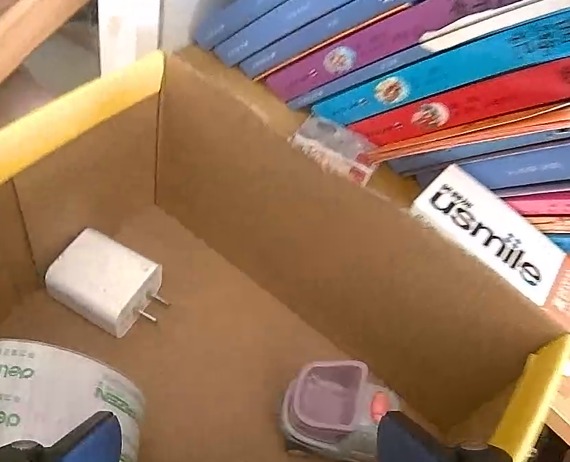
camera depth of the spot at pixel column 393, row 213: 8 inches
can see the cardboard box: Yes
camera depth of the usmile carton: 10 inches
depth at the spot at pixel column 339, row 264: 10 inches
